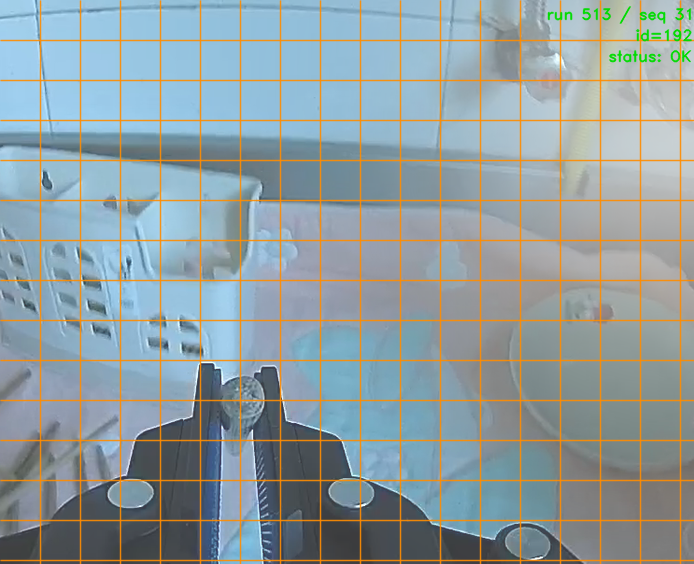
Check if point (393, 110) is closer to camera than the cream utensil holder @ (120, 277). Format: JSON {"result": false}
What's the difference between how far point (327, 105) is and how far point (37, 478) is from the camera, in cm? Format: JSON {"result_cm": 14.2}
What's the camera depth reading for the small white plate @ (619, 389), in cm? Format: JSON {"result_cm": 39.9}
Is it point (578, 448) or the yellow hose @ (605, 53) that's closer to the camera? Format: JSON {"result": "point (578, 448)"}
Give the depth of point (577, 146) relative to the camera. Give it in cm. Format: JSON {"result_cm": 44.7}
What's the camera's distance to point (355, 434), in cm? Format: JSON {"result_cm": 36.6}
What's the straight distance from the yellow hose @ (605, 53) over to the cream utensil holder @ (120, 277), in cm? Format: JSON {"result_cm": 39.0}
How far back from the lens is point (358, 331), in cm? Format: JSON {"result_cm": 44.8}
